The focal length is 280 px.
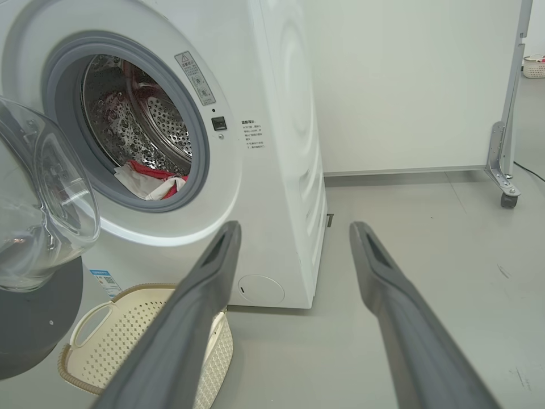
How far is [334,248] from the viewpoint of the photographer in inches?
33.24

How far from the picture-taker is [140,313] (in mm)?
650

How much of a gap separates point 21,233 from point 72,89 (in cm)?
31.7

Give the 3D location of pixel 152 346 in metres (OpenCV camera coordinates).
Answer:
(-0.028, 0.033, 0.063)

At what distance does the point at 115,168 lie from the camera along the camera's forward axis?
0.658 meters

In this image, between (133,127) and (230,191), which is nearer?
(230,191)

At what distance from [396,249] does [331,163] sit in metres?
0.422

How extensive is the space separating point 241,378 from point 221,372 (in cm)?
5.3

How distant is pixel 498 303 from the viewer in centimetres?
56.6

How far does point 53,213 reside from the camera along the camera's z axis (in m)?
0.393

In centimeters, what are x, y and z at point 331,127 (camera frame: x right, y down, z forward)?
(20.9, -27.1, 100.0)

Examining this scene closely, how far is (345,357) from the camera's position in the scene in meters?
0.535

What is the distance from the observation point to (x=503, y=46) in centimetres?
78.5

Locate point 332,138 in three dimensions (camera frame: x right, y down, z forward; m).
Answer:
(0.218, -0.237, 1.019)

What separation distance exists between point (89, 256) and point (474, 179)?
1286 mm

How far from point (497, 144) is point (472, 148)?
7.3cm

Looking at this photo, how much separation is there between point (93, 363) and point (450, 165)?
3.840 ft

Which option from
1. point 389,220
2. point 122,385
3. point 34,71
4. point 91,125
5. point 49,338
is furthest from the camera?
point 389,220

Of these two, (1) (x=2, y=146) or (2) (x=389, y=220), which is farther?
(2) (x=389, y=220)

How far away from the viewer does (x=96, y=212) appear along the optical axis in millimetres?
454

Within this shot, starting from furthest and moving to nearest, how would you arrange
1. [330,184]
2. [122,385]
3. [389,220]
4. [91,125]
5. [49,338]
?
[330,184], [389,220], [91,125], [49,338], [122,385]

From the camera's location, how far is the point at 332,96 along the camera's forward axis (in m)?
0.952

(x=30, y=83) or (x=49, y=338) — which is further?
(x=30, y=83)
